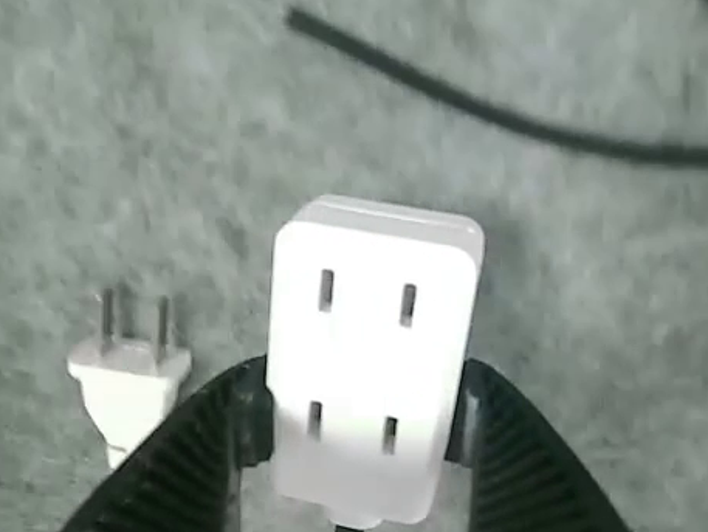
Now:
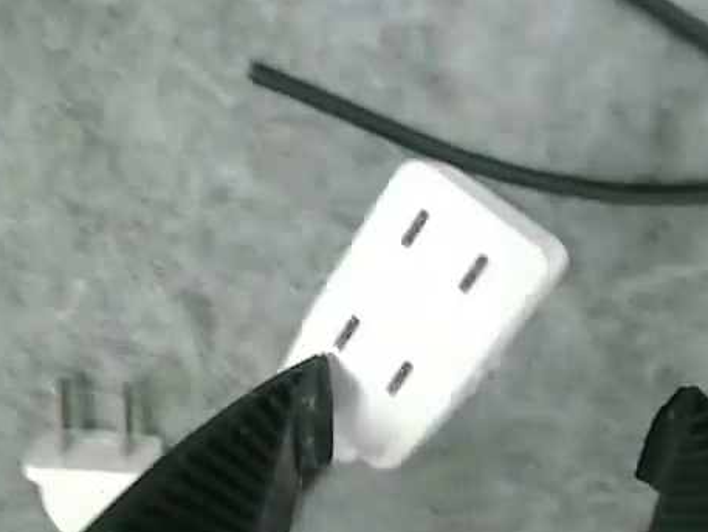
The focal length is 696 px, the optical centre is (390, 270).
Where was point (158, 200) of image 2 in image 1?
[200, 131]
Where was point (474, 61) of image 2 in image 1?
[504, 13]
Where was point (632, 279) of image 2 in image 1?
[648, 241]
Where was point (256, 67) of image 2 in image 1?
[293, 12]
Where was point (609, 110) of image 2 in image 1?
[636, 71]
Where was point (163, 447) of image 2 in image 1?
[194, 362]
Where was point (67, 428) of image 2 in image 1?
[108, 335]
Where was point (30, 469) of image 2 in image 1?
[74, 368]
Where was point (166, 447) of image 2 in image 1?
[197, 362]
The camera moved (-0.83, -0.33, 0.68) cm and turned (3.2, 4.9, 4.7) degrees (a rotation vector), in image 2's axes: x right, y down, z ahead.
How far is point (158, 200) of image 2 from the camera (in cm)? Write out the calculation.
Same point in image 1: (200, 131)
Lens distortion: small
With the camera's turn undone = (200, 131) rotated by (-3.2, -4.9, -4.7) degrees = (127, 186)
Shift in x = 127 - 158 = -31 px
Pixels from centre = 127 - 390 = -263 px
Depth = (focal length * move right - pixels from centre * move ahead) / shift = (696 * (-0.83) - (-263) * 0.68) / (-31) = (-577.68 - (-178.84)) / (-31) = -398.84 / (-31) = 12.9 cm
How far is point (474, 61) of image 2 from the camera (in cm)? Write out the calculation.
Same point in image 1: (504, 13)
Lens distortion: small
With the camera's turn undone = (504, 13) rotated by (-3.2, -4.9, -4.7) degrees = (423, 53)
Shift in x = 423 - 474 = -51 px
Pixels from centre = 423 - 390 = 33 px
Depth = (focal length * move right - pixels from centre * move ahead) / shift = (696 * (-0.83) - 33 * 0.68) / (-51) = (-577.68 - 22.44) / (-51) = -600.12 / (-51) = 11.8 cm
